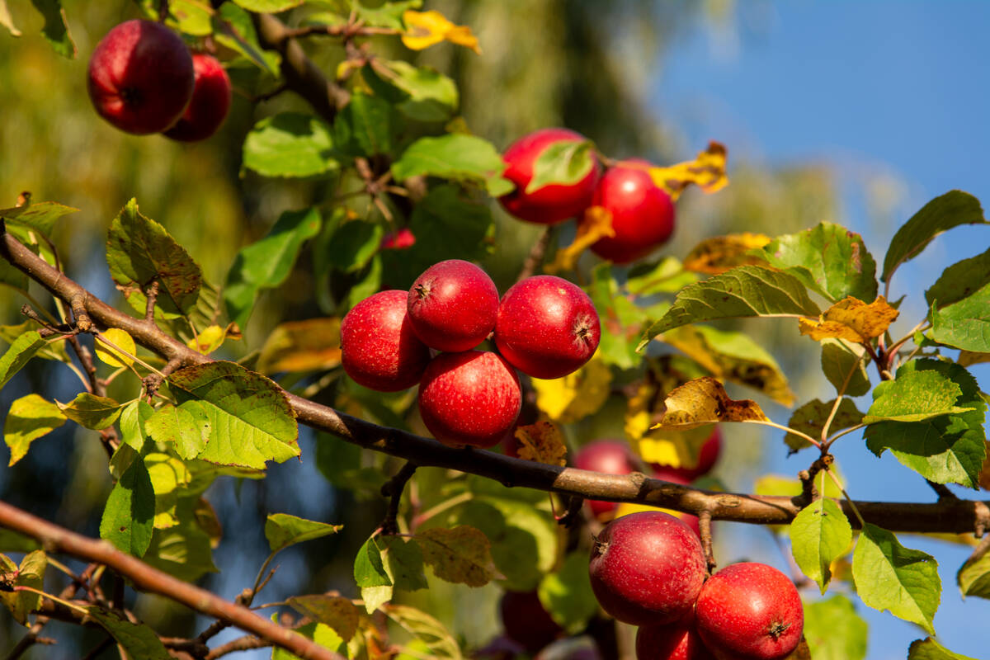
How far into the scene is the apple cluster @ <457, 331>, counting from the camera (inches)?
As far as I can tell, the apple cluster @ <457, 331> is 16.3 inches from the camera.
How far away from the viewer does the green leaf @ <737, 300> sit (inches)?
The depth of the green leaf @ <737, 300> is 17.8 inches.
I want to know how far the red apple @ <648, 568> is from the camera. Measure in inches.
The red apple @ <648, 568> appears at a camera distance of 16.7 inches.
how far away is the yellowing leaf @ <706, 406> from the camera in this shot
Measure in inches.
The z-distance from the camera to the yellowing leaf @ <706, 406> is 17.8 inches.
